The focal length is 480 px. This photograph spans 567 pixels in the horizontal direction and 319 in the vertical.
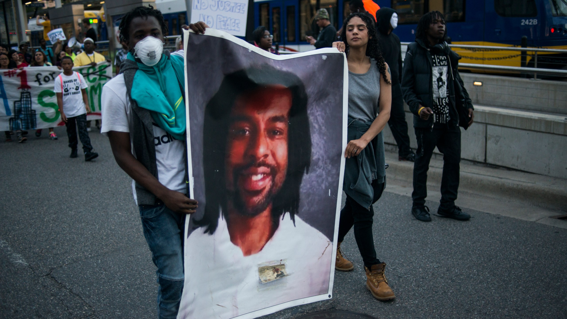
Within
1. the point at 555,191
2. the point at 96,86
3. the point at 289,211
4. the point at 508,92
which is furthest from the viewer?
the point at 96,86

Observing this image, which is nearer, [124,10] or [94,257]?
[94,257]

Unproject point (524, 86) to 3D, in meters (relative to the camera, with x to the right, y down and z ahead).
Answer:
(3.66, -1.12, 7.23)

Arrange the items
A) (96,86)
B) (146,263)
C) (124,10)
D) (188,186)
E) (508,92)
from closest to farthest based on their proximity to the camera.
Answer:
(188,186) → (146,263) → (508,92) → (96,86) → (124,10)

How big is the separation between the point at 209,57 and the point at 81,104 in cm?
683

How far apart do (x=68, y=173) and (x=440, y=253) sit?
5657 millimetres

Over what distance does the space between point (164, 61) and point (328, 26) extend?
6.88 metres

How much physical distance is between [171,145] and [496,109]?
5.28m

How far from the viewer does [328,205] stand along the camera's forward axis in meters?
3.00

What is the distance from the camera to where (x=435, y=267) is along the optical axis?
149 inches

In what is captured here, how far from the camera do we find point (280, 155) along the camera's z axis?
276 cm

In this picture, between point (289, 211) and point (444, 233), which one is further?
point (444, 233)

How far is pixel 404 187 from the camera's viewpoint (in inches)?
244

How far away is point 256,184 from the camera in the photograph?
2.66 metres

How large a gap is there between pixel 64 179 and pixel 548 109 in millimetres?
6914

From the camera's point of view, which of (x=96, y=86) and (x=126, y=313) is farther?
(x=96, y=86)

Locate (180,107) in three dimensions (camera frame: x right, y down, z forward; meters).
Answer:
(-0.50, -0.25, 2.32)

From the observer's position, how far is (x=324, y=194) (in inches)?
117

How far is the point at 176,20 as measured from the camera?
20672mm

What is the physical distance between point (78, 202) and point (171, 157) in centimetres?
403

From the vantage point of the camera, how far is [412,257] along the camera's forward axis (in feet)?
13.1

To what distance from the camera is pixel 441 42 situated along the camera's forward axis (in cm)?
467

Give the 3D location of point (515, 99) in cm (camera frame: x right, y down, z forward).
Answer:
(349, -90, 717)
